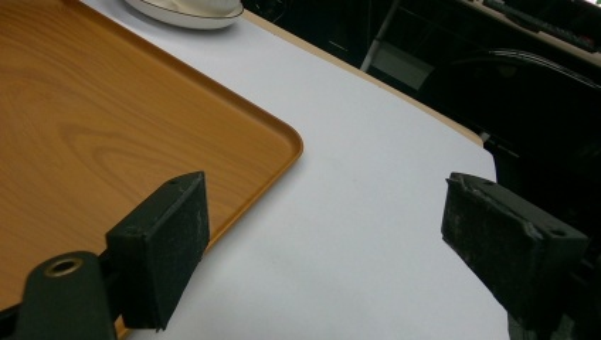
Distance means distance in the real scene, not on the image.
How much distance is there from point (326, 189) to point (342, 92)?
0.208 m

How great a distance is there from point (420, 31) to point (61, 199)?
1.412m

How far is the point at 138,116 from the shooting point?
0.269 m

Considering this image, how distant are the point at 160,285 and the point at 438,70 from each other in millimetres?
644

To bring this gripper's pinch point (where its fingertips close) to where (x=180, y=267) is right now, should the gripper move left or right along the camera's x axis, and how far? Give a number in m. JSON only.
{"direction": "left", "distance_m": 0.039}

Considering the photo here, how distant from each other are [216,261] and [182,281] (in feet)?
0.409

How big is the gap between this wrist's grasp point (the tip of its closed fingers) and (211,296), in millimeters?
114

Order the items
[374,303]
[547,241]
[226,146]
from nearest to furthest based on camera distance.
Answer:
1. [547,241]
2. [374,303]
3. [226,146]

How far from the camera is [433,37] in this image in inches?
49.04

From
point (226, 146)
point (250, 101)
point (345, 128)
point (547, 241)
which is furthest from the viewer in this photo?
point (345, 128)

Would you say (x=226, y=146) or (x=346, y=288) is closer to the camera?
(x=346, y=288)

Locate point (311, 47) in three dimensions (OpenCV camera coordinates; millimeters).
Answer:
(21, -234, 589)

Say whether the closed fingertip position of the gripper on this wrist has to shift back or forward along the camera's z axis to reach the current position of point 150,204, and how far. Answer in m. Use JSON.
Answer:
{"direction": "back", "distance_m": 0.038}

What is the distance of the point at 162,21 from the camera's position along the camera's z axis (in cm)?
42.3

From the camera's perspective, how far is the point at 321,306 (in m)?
0.198

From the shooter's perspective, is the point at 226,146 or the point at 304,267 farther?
the point at 226,146

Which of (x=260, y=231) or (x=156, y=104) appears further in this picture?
(x=156, y=104)

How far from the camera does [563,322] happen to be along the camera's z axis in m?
0.065

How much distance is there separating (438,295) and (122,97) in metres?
0.318

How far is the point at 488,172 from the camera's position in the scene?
0.410m

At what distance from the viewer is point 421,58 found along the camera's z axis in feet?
4.331

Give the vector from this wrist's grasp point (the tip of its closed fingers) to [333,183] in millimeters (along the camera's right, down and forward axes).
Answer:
(23, 7, 179)

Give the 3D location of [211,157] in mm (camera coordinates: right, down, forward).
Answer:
(-74, -10, 261)

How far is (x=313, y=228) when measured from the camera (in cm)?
24.4

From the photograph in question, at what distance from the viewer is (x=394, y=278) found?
233 mm

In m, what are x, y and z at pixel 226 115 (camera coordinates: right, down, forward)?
(-0.075, -0.055, 0.311)

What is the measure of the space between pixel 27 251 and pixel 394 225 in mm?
256
